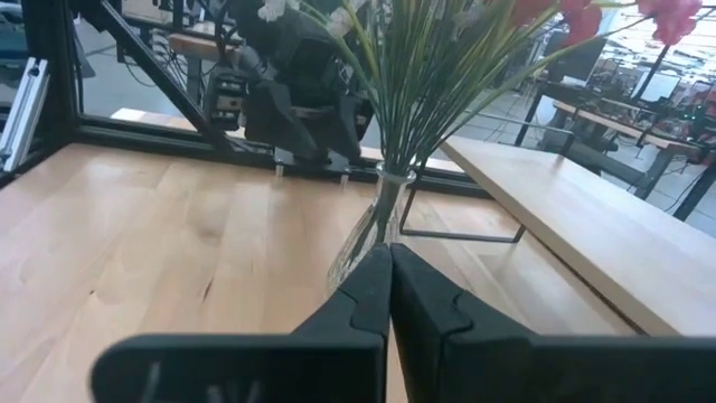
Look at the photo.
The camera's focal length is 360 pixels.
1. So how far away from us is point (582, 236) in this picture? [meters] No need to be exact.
Approximately 0.26 meters.
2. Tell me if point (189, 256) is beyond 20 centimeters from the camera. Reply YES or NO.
YES.
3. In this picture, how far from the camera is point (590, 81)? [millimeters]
Approximately 3540 millimeters.
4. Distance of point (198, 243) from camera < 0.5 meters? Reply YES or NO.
YES.
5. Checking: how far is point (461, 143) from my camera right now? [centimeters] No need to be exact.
Approximately 43 centimeters.
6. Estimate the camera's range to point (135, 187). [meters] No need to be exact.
Approximately 0.45 meters.
